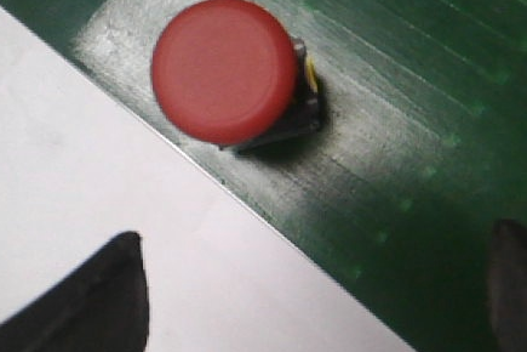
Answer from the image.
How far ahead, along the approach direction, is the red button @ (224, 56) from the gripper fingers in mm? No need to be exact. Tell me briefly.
39 millimetres from the fingertips.
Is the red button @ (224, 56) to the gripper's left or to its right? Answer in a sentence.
I'm going with left.
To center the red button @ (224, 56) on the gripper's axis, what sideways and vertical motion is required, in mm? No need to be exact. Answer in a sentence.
Go 24 millimetres left and 33 millimetres up.
